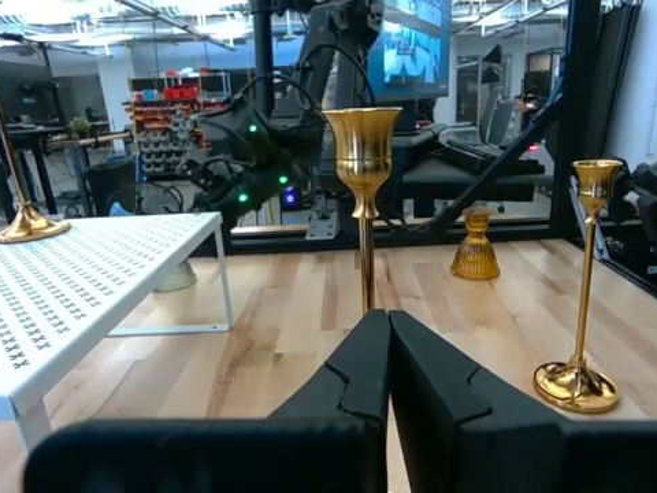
distance gripper fingertips→the brass holder at <576, 388> (centimetres)? Tell me briefly.
=> Roughly 33.7 cm.
